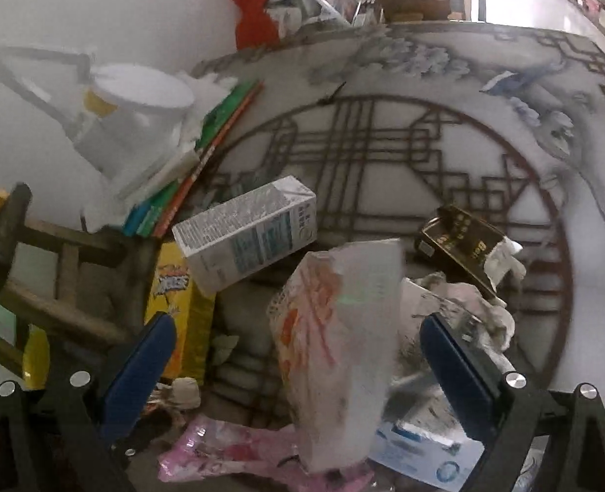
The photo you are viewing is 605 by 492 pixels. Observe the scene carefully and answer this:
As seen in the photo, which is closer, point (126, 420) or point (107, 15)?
point (126, 420)

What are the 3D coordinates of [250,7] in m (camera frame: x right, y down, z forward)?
(-0.157, -0.721, 0.701)

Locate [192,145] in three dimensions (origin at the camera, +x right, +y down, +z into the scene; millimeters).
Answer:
(-136, -124, 343)

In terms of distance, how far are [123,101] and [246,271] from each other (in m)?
0.259

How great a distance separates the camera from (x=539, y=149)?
8.79 inches

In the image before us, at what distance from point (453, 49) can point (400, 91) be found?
141 millimetres

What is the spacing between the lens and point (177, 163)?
0.339 m

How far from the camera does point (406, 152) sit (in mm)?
278

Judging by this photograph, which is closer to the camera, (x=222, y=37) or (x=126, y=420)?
(x=126, y=420)

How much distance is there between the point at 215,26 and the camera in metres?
0.657

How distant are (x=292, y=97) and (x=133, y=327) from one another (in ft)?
1.184

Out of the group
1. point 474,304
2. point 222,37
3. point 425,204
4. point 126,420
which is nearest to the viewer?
point 126,420

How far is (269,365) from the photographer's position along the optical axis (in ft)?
0.755

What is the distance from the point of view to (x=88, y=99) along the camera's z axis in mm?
300

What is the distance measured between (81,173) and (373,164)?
44.9 cm

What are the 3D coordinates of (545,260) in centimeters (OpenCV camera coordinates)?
(19.4, 1.4, 18.4)

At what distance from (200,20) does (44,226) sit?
2.216 ft

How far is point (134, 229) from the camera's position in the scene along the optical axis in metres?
0.343

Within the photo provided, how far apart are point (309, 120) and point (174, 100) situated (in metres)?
0.185

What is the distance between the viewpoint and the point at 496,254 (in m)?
0.187

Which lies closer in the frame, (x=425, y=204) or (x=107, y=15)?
(x=425, y=204)

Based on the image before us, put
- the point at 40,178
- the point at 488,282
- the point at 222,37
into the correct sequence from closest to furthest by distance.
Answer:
the point at 488,282 < the point at 40,178 < the point at 222,37

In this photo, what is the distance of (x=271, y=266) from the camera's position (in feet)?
0.893
